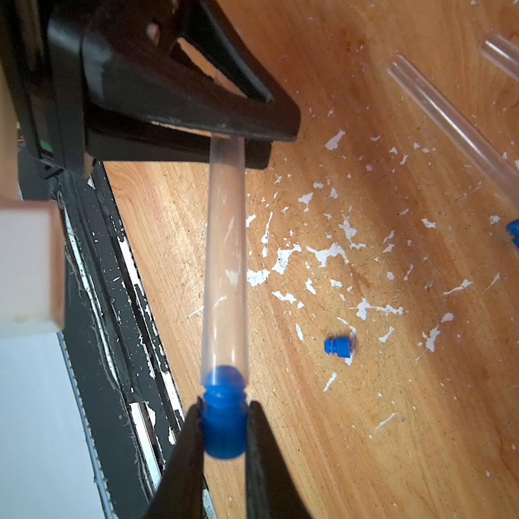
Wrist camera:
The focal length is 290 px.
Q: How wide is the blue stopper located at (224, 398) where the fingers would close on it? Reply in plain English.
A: Just about 13 mm.
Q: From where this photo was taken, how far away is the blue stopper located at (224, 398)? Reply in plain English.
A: I'd estimate 86 mm.
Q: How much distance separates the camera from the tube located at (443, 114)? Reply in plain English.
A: Looks like 238 mm.
